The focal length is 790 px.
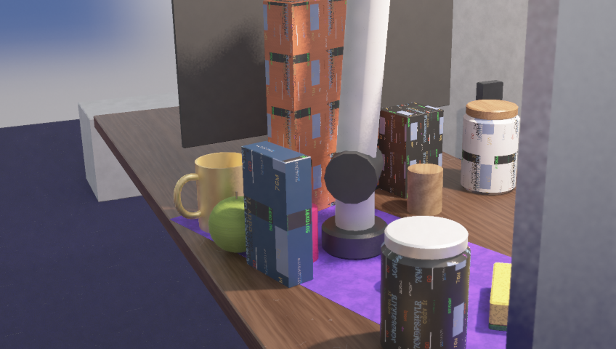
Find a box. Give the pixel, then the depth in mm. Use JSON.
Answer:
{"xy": [408, 142], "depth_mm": 1214}

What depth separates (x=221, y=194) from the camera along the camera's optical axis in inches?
43.16

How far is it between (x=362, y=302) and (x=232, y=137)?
1.603ft

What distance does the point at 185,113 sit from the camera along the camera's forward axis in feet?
4.132

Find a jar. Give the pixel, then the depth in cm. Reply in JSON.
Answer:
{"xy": [489, 147], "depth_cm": 122.0}

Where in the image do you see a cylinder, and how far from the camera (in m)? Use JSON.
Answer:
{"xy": [424, 189], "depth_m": 1.156}

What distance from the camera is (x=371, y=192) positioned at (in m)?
0.994

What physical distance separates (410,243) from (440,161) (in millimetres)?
537

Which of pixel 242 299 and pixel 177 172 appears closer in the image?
pixel 242 299

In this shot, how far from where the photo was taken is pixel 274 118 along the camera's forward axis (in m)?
1.146

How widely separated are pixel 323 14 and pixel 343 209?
11.22 inches

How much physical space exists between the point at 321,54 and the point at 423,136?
0.220m

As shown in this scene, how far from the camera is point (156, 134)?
1.636 metres

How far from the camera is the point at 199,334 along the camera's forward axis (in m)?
2.512

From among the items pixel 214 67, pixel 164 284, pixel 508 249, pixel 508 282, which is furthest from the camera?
pixel 164 284

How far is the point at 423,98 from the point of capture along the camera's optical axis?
1.486 metres

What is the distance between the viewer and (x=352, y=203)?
1016mm

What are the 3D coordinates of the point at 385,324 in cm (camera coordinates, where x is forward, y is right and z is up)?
(78.9, 7.7, -15.0)

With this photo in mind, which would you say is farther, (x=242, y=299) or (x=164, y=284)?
(x=164, y=284)

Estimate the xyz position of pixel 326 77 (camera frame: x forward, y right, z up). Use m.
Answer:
(1.145, 0.027, 0.140)
